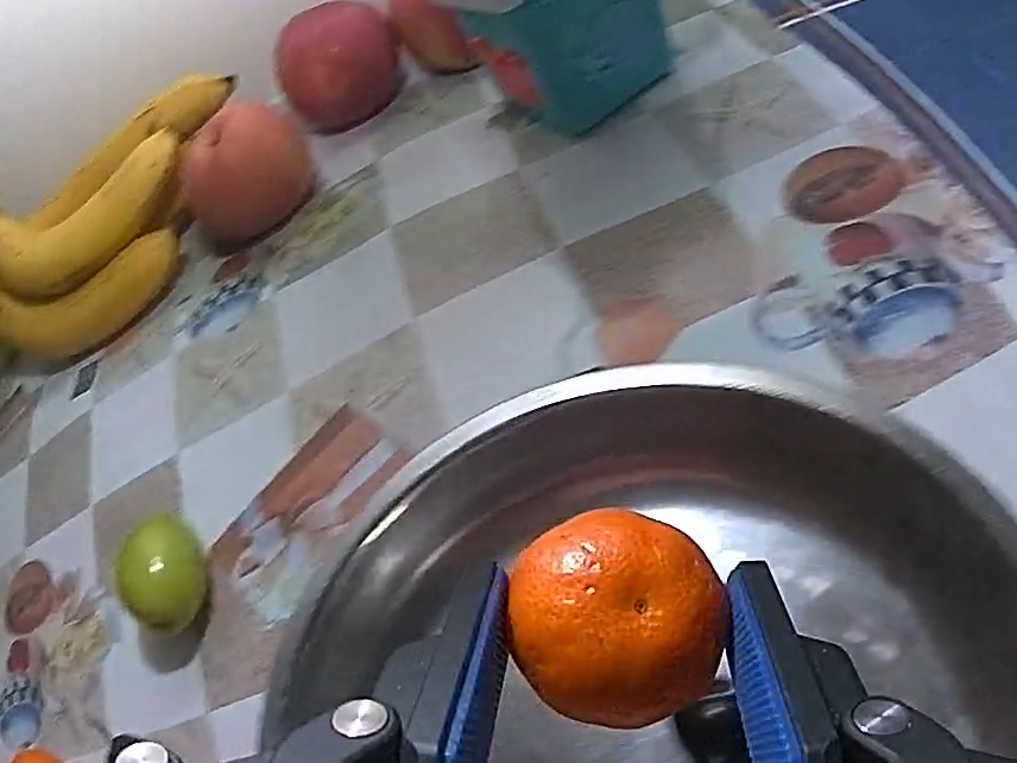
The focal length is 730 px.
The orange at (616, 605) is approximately 3.4 centimetres in width.
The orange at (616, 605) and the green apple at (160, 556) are 21.9 centimetres apart.
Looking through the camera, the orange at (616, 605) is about 10.4 centimetres away.
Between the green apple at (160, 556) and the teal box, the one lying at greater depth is the teal box.
